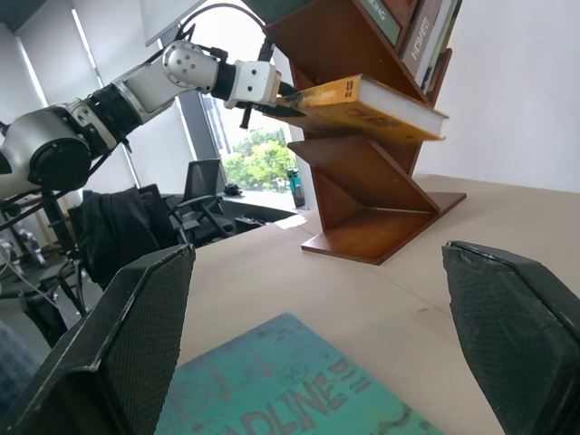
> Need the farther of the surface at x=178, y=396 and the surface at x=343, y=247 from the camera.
the surface at x=343, y=247
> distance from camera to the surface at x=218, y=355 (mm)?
About 354 millimeters from the camera.
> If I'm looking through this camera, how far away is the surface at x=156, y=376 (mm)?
72 millimeters.
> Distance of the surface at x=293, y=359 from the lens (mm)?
I'd say 320 millimeters.
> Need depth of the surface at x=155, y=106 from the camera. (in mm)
The depth is 444 millimeters.
